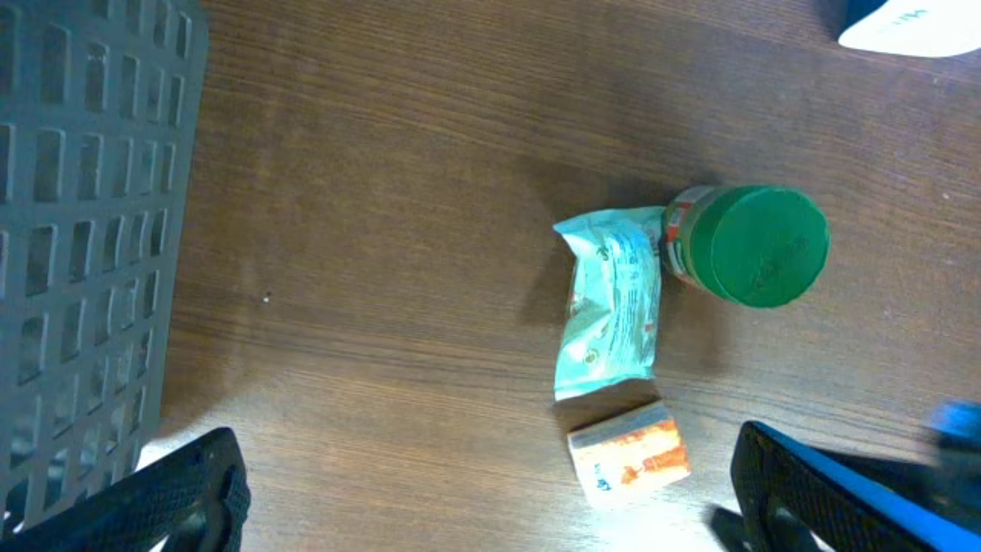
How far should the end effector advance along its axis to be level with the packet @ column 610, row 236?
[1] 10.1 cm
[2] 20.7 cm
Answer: 2
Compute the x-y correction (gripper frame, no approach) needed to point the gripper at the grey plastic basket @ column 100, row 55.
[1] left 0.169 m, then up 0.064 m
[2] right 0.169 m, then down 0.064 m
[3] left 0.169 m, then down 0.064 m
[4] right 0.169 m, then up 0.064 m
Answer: 1
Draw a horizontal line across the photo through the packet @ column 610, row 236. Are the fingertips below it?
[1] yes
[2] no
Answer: 1
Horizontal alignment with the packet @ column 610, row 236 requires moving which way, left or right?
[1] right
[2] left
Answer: 1
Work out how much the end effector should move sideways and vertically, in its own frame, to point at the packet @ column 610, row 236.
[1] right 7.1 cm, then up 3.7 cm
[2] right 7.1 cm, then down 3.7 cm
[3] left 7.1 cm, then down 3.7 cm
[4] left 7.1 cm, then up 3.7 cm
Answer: 2
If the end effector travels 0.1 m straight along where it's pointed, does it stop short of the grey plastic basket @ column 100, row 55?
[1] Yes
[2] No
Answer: 1
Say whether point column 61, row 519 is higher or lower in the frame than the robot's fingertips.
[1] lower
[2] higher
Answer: 1
